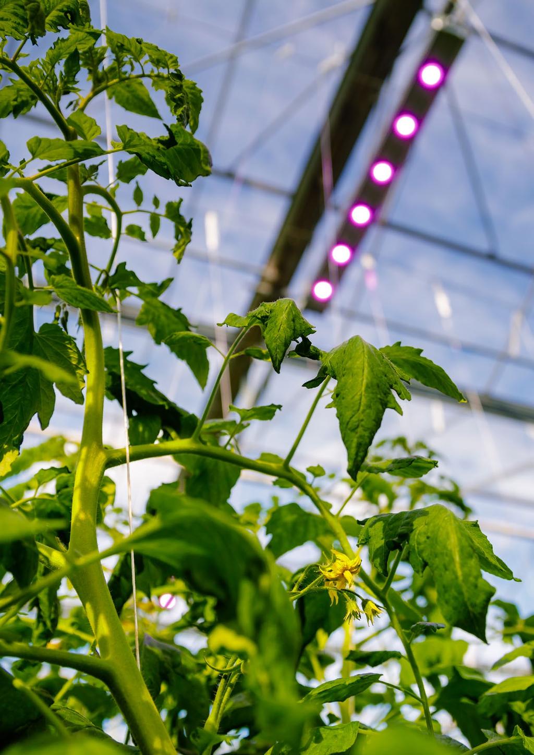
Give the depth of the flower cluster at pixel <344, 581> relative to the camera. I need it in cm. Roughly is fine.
Approximately 57 cm.
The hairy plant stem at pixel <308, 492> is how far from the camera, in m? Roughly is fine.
Approximately 0.60 m.
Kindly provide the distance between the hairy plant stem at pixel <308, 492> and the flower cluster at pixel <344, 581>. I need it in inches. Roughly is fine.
Approximately 2 in.
